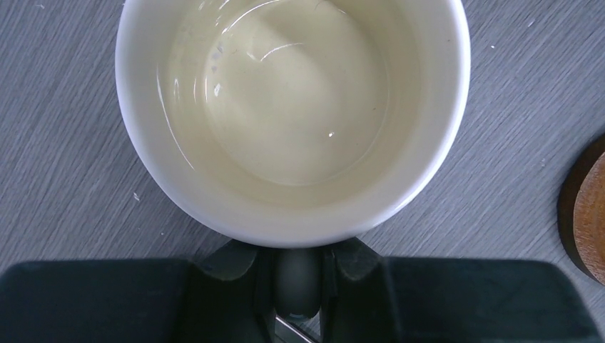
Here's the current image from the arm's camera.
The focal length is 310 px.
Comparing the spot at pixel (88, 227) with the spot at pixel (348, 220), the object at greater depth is the spot at pixel (88, 227).
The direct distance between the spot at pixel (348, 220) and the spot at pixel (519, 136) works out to 0.141 meters.
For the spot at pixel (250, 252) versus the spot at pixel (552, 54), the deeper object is the spot at pixel (552, 54).
